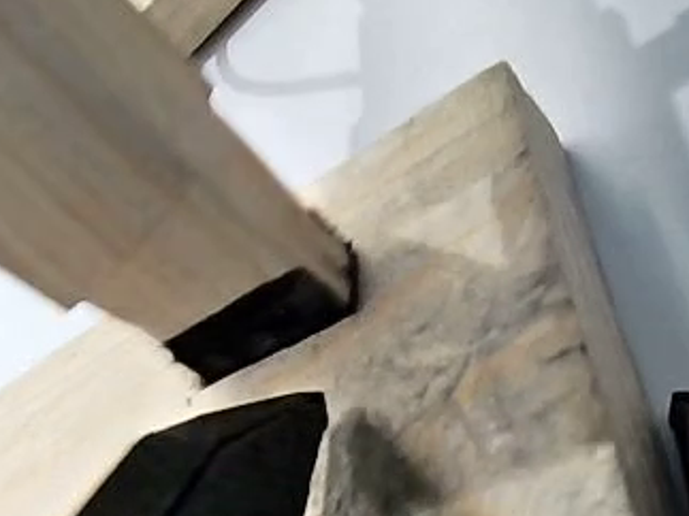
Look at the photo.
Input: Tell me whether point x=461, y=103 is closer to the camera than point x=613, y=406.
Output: No.
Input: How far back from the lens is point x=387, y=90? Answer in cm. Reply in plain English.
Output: Point x=387, y=90 sits about 18.3 cm away.
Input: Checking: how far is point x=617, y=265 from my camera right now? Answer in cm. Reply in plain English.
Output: Its depth is about 11.3 cm.
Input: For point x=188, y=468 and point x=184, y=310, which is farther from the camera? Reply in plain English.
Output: Point x=184, y=310, it's more distant.
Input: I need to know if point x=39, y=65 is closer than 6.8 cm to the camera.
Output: No.
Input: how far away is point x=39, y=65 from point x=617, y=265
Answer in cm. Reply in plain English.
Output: My estimate is 9.0 cm.
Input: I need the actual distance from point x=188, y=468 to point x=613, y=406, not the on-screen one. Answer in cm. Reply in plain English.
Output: Approximately 5.2 cm.
